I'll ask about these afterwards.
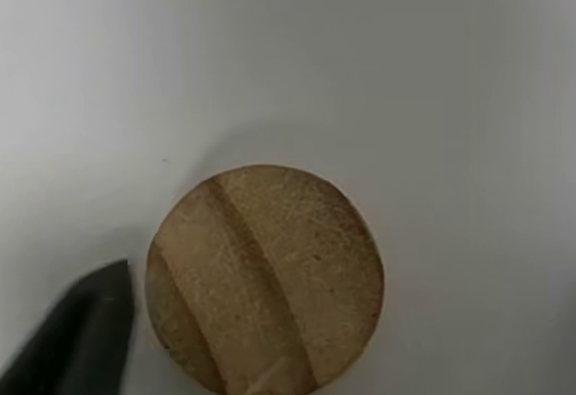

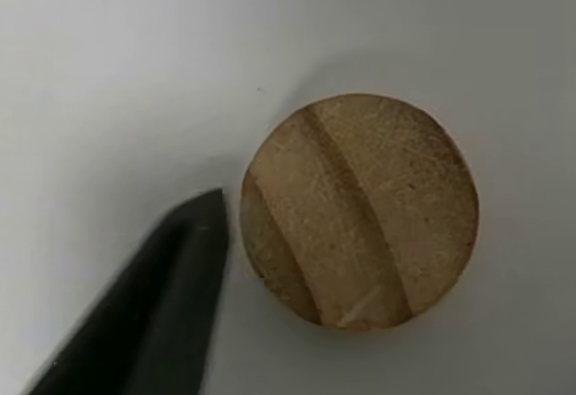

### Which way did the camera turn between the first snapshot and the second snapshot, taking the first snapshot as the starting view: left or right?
left

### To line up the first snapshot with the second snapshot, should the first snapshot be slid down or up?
up

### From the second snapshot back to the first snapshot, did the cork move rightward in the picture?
no

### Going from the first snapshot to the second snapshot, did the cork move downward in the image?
no

